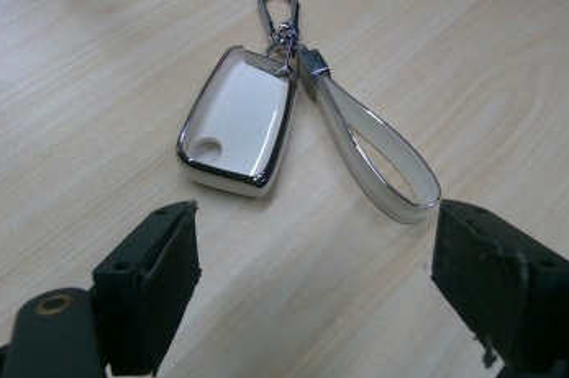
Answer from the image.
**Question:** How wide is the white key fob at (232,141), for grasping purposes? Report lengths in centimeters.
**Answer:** 4.1 centimeters

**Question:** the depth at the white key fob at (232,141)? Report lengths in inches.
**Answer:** 5.8 inches

